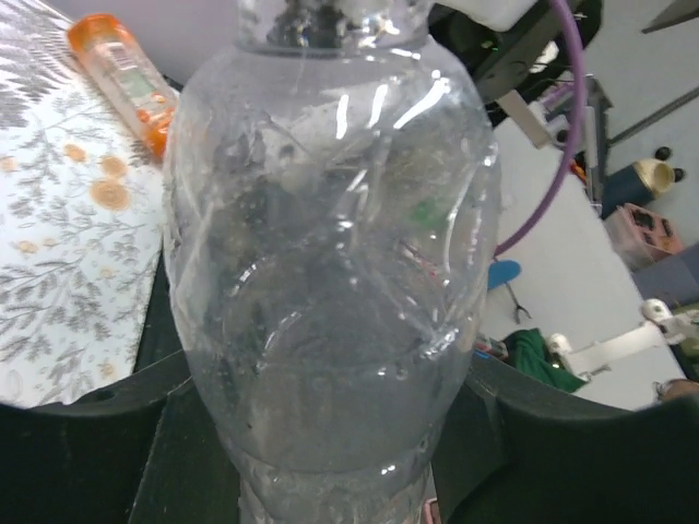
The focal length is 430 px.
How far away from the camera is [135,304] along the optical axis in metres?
0.422

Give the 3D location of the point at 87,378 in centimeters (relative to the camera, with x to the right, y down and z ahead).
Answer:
(-21.6, 9.6, 36.2)

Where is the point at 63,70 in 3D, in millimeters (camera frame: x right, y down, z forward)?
(-321, -227, 490)

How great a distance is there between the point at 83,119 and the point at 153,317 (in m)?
0.243

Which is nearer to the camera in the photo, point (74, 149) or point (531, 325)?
point (74, 149)

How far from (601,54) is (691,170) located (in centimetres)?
96.3

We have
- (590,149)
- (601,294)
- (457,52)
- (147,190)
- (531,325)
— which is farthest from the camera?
(531,325)

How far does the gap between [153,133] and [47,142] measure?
0.346 ft

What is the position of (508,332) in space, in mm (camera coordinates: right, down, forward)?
(875, 347, 2232)

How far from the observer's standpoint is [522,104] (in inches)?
27.83

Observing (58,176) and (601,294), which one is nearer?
(58,176)

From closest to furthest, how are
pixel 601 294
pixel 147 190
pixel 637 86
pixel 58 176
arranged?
pixel 58 176
pixel 147 190
pixel 601 294
pixel 637 86

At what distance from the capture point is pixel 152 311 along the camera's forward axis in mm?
435

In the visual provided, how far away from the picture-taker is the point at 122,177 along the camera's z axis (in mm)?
480

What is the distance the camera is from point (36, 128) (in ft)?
1.421

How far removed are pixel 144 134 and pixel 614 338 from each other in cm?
92.8

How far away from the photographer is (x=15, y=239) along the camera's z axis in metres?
0.372

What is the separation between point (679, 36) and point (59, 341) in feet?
9.804

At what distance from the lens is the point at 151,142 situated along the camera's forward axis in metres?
0.498

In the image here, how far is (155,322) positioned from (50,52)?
34.1 centimetres

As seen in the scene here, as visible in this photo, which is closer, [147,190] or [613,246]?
[147,190]

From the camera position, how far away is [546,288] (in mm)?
2168

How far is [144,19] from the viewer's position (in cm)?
58.2
